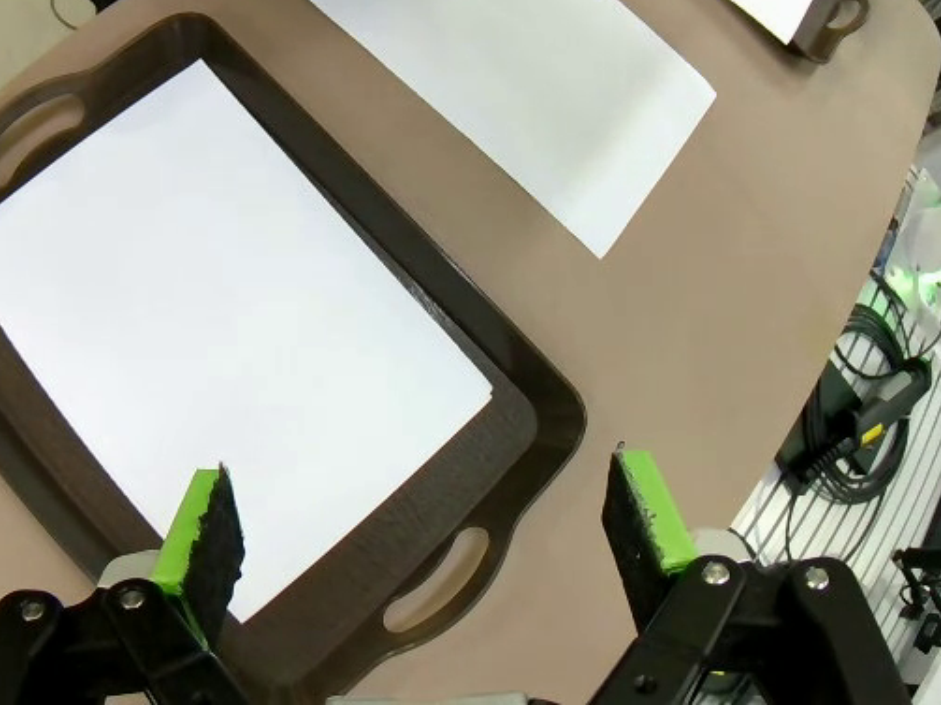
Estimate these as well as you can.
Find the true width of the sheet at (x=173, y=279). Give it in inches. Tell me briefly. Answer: Maybe 8.4 inches.
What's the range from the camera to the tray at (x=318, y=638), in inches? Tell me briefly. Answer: Estimated at 14.7 inches.
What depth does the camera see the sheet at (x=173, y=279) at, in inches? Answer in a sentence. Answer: It's 15.8 inches away.
